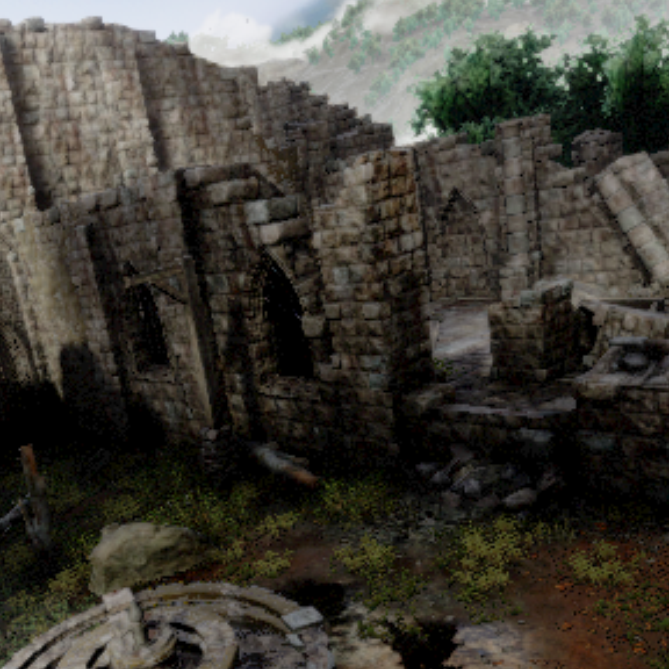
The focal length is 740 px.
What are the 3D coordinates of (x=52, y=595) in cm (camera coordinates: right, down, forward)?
(-466, 432, 1131)

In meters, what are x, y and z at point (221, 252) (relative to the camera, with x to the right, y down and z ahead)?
(-2.61, -1.79, 16.72)

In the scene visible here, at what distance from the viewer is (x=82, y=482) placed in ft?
58.6

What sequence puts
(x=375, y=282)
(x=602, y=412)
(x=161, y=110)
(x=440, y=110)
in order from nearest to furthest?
(x=602, y=412)
(x=375, y=282)
(x=161, y=110)
(x=440, y=110)

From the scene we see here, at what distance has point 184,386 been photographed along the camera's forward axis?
18.5 metres

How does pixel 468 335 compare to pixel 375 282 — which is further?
pixel 468 335

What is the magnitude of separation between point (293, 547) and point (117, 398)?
36.7ft

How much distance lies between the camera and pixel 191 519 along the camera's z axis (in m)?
13.1

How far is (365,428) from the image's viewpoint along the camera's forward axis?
1455cm

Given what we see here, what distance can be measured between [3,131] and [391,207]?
1581cm

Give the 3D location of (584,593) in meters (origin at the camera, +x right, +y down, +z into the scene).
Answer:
(2.92, 3.15, 9.26)

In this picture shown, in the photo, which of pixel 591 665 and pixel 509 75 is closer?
pixel 591 665

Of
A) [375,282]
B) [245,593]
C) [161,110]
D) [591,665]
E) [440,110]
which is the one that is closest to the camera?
[591,665]

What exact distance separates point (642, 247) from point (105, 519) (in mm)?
18390

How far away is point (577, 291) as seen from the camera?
24.3 meters

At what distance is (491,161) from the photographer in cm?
2823

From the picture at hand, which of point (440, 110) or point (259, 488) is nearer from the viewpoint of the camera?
point (259, 488)

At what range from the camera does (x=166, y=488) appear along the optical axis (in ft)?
51.0

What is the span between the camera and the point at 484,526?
35.4 ft

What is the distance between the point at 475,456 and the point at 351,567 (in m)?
3.53

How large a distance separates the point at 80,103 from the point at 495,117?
22.8m

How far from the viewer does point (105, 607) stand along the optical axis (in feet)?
30.7

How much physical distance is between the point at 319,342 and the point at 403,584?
662 centimetres
